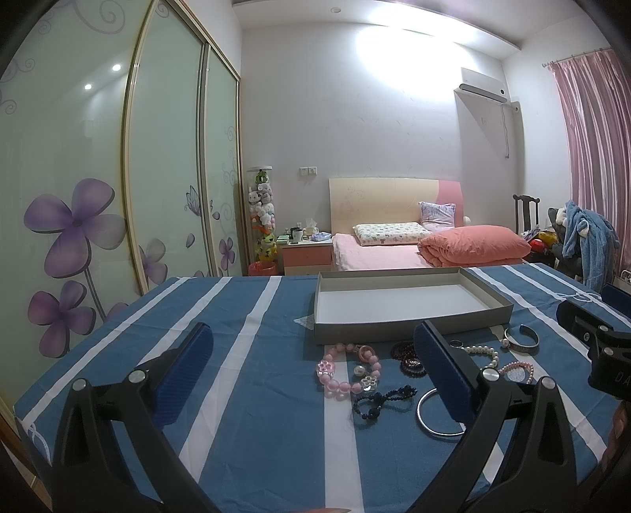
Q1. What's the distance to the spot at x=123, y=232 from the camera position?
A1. 28.5in

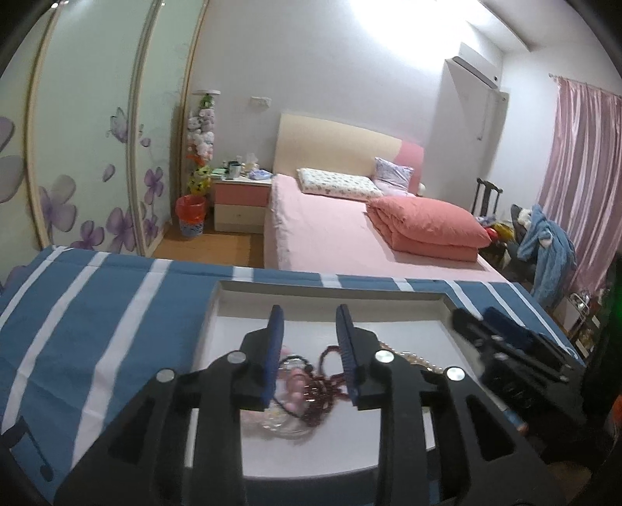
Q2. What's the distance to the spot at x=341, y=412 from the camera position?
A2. 7.1in

